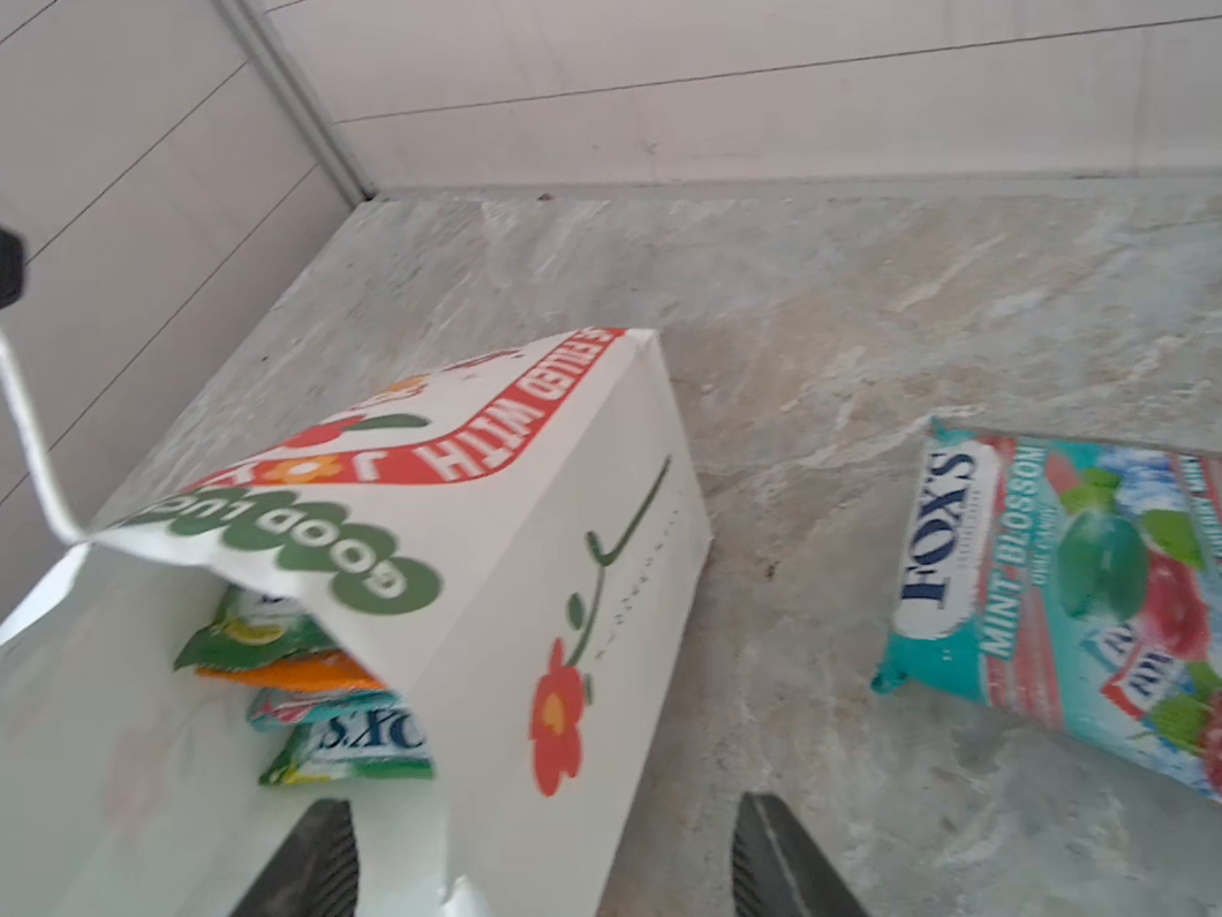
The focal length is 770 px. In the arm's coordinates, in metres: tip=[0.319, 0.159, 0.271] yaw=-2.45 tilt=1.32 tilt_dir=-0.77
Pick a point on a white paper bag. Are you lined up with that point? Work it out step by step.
White paper bag: pixel (628, 539)
Going straight down, the gripper lands: below the picture
Error right in the picture ≈ -0.022 m
Error up in the picture ≈ 0.152 m
Picture right, in the arm's axes = (cos(yaw), sin(yaw)) = (cos(-2.45), sin(-2.45)) = (-0.770, -0.638)
Picture up, in the arm's axes = (-sin(yaw), cos(yaw)) = (0.638, -0.770)
Move = error right × picture right + error up × picture up = -0.022 × (-0.770, -0.638) + 0.152 × (0.638, -0.770) = (0.114, -0.103) m
New position = tip + move = (0.319, 0.159) + (0.114, -0.103) = (0.433, 0.056) m
Length of the move = √(0.114² + (-0.103)²) = 0.154 m
Lined up (within 0.02 m)? 0.154 ≥ 0.02, so no
